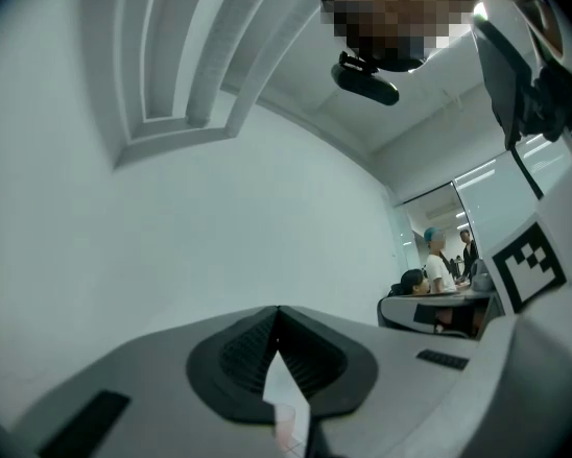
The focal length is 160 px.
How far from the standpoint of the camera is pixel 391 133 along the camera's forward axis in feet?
6.99

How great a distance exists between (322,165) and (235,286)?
3.647 ft

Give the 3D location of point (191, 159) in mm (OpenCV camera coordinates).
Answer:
(-441, -332, 632)

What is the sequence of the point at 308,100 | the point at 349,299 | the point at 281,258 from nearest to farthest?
1. the point at 281,258
2. the point at 349,299
3. the point at 308,100

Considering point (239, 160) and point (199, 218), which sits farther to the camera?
point (239, 160)

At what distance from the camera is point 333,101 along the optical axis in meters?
1.78

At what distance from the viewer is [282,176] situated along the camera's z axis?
36.20 inches

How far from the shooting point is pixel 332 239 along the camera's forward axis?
0.99 metres

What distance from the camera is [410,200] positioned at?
1.99 m

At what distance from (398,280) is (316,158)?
56.49 inches

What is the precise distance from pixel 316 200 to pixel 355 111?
1926 mm

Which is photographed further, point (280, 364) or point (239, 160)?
point (239, 160)

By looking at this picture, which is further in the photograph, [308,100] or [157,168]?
[308,100]

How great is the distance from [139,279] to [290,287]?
0.62 meters

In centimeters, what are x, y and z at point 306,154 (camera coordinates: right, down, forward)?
(16.2, -57.7, 115.7)

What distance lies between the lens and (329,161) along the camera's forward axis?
133.0cm

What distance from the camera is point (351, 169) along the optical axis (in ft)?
5.10

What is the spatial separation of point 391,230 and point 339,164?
3.243 ft

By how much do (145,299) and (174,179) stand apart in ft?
1.59

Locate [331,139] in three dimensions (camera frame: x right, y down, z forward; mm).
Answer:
(614, -1194, 1903)

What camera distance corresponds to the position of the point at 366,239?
1.25 metres

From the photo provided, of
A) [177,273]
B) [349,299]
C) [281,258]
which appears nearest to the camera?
[177,273]

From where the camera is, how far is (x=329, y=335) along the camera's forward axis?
69 millimetres
